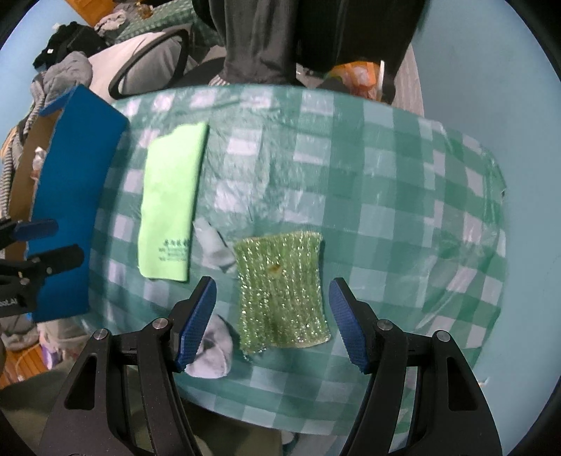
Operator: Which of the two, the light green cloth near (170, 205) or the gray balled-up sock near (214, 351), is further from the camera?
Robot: light green cloth
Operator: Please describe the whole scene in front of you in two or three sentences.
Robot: I'm looking down at a table with a green and white checked surface. A pale green piece, a textured darker green piece and a couple of small greyish items lie on it, with a blue box at the left edge. Dark gripper fingers reach in from the bottom and the left.
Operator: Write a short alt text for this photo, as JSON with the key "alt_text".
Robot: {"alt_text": "Overhead view of green and greyish items on a checked tabletop, with black gripper fingers in the foreground"}
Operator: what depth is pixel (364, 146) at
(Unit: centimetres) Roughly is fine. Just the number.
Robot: 19
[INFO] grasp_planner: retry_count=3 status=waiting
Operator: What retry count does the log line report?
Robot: The log line reports a retry count of 3.
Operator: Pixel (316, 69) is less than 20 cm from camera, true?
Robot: no
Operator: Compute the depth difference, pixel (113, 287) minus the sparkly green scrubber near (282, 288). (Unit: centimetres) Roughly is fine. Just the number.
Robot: 4
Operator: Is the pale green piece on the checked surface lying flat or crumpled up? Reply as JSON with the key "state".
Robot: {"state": "lying flat"}
